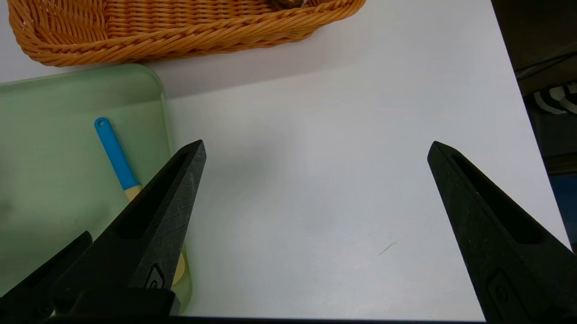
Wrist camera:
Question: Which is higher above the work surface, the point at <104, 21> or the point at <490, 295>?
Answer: the point at <490, 295>

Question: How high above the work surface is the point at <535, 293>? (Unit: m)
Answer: 0.251 m

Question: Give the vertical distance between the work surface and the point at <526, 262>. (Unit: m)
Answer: 0.248 m

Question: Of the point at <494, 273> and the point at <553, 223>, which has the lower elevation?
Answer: the point at <553, 223>

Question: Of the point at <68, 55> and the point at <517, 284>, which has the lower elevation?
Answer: the point at <68, 55>

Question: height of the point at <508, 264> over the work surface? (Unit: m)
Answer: 0.243 m

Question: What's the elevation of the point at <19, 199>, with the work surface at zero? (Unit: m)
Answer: 0.000 m

